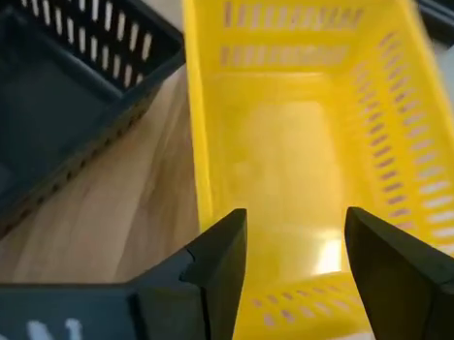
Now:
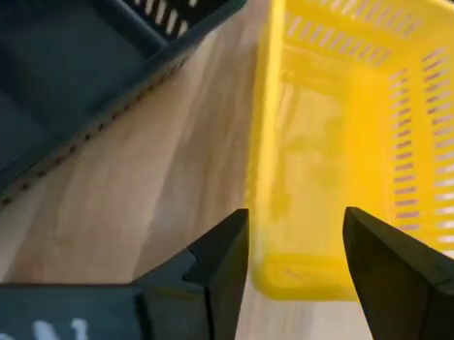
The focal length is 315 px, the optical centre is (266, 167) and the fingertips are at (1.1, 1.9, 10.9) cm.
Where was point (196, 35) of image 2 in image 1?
[151, 85]
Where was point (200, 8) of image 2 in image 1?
[151, 61]
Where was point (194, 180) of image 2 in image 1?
[159, 230]
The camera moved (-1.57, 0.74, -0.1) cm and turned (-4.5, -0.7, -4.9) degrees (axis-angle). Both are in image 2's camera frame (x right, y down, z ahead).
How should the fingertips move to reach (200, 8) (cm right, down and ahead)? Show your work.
Same point in image 1: (151, 61)
Lens distortion: small
Corrected for the turn = (151, 61) rotated by (4.5, 0.7, 4.9) degrees = (163, 24)
Shift in x = 163 - 200 = -37 px
Pixels from centre = 163 - 266 = -103 px
Depth = (focal length * move right - pixels from centre * move ahead) / shift = (315 * (-1.57) - (-103) * (-0.1)) / (-37) = (-494.55 - 10.3) / (-37) = -504.85 / (-37) = 13.6 cm
Right of the camera = (x - centre x) * depth / focal length = (200 - 266) * 13.6 / 315 = -2.8 cm
Down from the camera = (y - centre y) * depth / focal length = (8 - 167) * 13.6 / 315 = -6.9 cm
Offset = (right, down, depth) - fingertips = (-2.8, -6.9, 13.6) - (1.1, 1.9, 10.9) = (-3.9, -8.8, 2.7) cm
Between the fingers? no
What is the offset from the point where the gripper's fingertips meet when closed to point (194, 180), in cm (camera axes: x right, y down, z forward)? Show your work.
Same point in image 1: (159, 230)
Lens distortion: small
Corrected for the turn = (159, 230) rotated by (4.5, 0.7, 4.9) degrees = (161, 195)
Shift in x = 161 - 194 = -33 px
Pixels from centre = 161 - 266 = -105 px
Depth = (focal length * move right - pixels from centre * move ahead) / shift = (315 * (-1.57) - (-105) * (-0.1)) / (-33) = (-494.55 - 10.5) / (-33) = -505.05 / (-33) = 15.3 cm
Right of the camera = (x - centre x) * depth / focal length = (194 - 266) * 15.3 / 315 = -3.5 cm
Down from the camera = (y - centre y) * depth / focal length = (180 - 167) * 15.3 / 315 = 0.6 cm
Offset = (right, down, depth) - fingertips = (-3.5, 0.6, 15.3) - (1.1, 1.9, 10.9) = (-4.6, -1.3, 4.4) cm
Between the fingers? no
